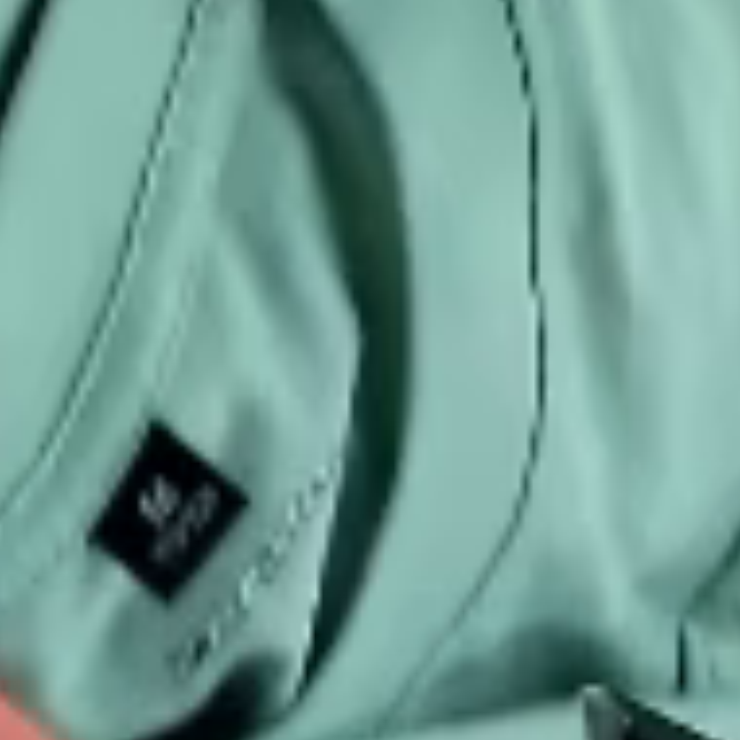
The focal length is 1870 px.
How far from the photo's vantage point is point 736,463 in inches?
14.29

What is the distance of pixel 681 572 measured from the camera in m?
0.36

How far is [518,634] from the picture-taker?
1.081ft

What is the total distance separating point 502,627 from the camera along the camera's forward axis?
12.87 inches

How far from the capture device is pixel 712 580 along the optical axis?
14.53 inches
